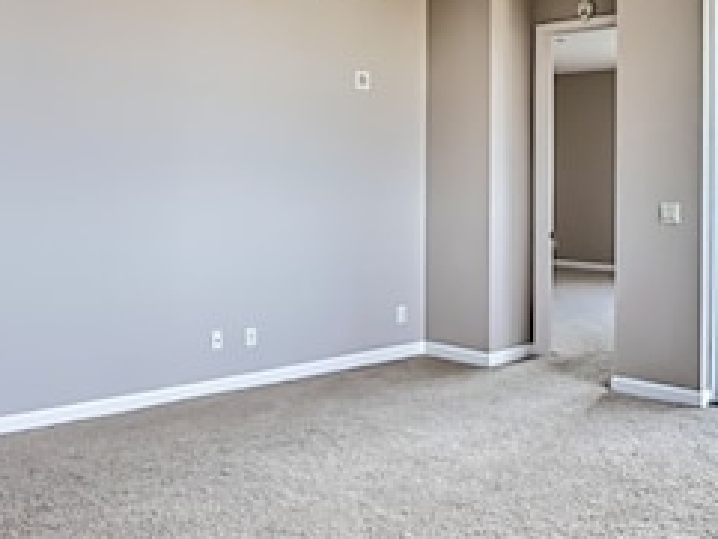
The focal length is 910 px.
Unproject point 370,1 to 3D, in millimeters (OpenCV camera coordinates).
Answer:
(97, -1925, 6411)

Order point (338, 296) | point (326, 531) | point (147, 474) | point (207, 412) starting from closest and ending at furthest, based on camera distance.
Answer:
point (326, 531)
point (147, 474)
point (207, 412)
point (338, 296)

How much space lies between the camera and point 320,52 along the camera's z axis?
6.16m

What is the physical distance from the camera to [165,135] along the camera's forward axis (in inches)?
217

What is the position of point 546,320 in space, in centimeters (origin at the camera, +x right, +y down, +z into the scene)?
(142, 37, 677)

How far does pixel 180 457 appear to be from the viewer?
460cm

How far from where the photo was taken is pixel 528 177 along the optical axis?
6.66 meters

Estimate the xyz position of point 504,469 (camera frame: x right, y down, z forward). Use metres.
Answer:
(0.69, 0.91, 4.29)

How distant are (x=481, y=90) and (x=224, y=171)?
6.34 ft

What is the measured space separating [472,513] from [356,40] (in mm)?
3704

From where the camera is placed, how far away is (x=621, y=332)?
5689 millimetres

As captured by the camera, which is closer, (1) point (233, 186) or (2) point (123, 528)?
(2) point (123, 528)

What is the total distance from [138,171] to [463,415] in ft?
7.66

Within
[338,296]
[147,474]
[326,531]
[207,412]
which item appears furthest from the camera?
[338,296]

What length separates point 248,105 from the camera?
586 cm

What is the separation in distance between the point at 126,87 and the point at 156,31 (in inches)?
15.2

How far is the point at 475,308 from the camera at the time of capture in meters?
6.57

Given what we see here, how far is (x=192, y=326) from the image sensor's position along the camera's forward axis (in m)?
5.74

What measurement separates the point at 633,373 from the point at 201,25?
3.43 meters

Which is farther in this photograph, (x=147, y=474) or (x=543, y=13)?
(x=543, y=13)

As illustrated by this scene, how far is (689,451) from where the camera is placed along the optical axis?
14.6 ft

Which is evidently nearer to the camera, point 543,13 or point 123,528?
point 123,528

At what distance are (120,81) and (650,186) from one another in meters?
3.22
